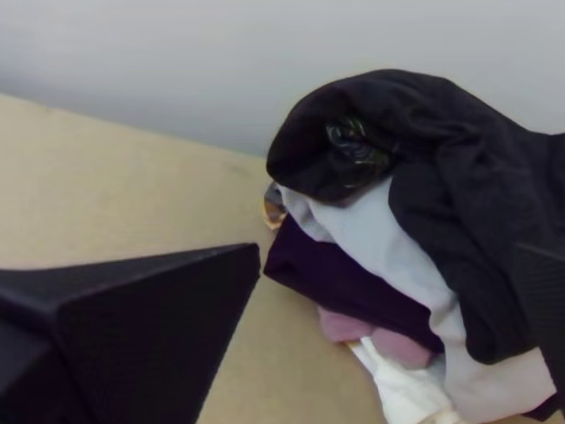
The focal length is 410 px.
distance from camera to point (525, 422): 27.2 centimetres.
point (52, 129) range from camera: 47.1 centimetres.
point (82, 361) distance from viewpoint: 5.4 centimetres.
depth at point (517, 411): 21.2 centimetres.
point-to-point distance point (517, 411)–point (327, 373): 14.4 centimetres.
nearer the camera, point (43, 103) or point (327, 373): Point (327, 373).
distance point (469, 137) to point (525, 422): 25.6 centimetres.
point (469, 137) camera range: 21.5 centimetres.
